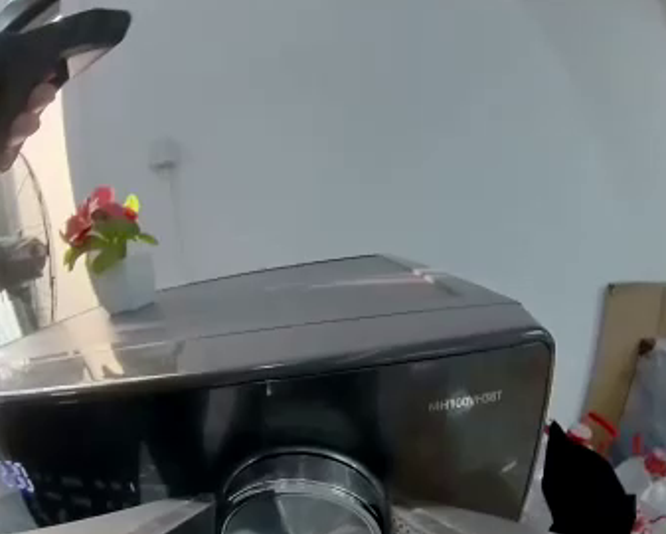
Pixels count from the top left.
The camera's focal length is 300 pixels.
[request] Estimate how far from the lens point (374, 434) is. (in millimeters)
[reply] 102 mm
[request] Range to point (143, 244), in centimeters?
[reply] 34 cm
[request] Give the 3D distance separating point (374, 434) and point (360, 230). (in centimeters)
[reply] 77 cm
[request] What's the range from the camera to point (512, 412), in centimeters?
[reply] 10 cm
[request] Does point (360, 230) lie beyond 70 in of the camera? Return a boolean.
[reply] false
